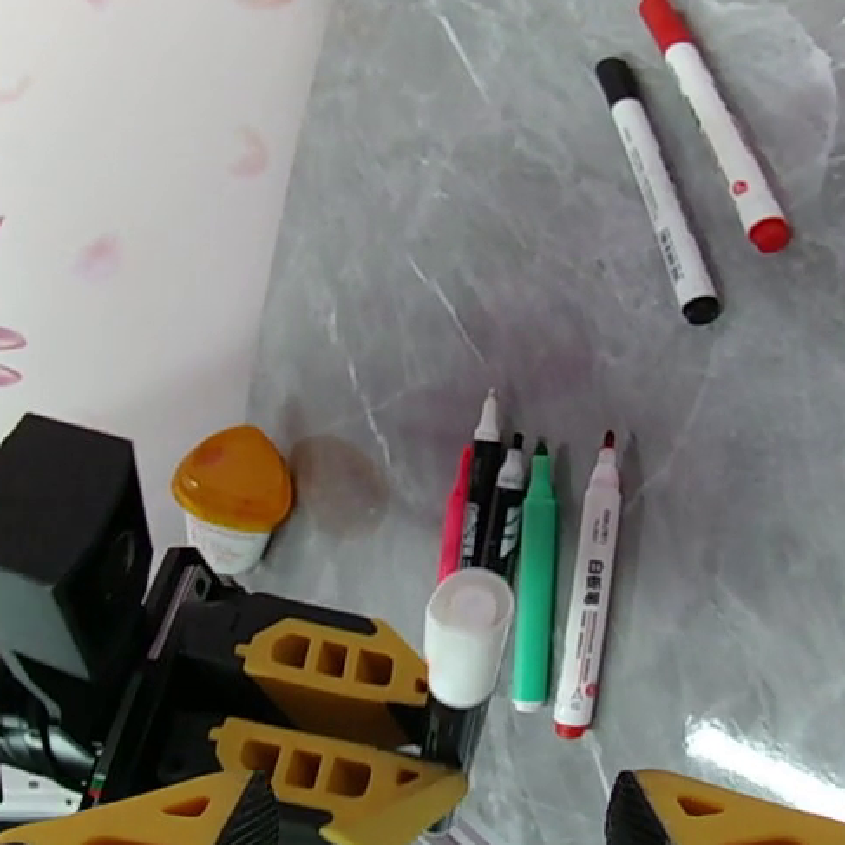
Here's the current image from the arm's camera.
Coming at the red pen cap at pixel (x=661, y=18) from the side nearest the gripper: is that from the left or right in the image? left
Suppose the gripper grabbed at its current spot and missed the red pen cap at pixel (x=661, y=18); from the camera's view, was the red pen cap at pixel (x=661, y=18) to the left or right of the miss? right
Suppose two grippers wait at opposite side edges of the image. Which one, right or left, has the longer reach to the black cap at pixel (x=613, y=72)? left
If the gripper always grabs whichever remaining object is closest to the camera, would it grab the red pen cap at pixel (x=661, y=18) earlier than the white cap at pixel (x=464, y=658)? no
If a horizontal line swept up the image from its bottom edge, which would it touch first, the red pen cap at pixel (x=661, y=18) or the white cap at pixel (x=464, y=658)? the white cap
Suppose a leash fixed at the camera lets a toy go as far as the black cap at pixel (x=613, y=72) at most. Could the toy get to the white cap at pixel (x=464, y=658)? yes
